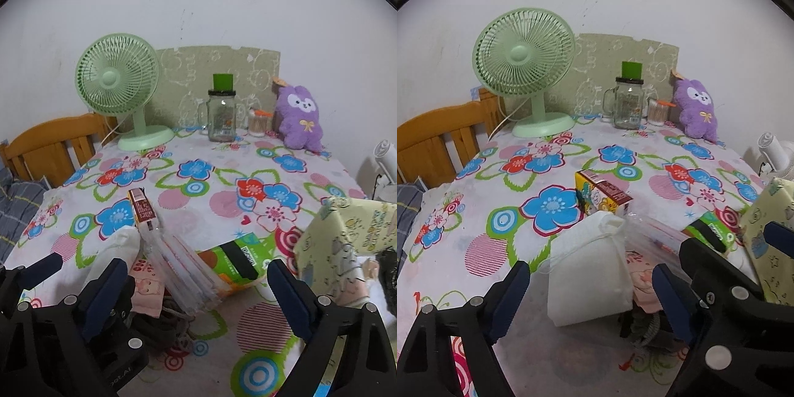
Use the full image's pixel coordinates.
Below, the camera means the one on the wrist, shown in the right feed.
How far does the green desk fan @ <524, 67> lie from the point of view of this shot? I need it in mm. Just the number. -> 281
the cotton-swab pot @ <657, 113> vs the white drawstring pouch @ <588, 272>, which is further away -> cotton-swab pot
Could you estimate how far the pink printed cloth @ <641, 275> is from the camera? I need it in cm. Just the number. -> 13.2
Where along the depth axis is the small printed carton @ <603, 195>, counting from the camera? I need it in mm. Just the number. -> 181
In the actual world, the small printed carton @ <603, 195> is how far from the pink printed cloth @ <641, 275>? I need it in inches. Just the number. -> 3.3
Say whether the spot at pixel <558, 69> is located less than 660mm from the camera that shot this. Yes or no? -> Yes.
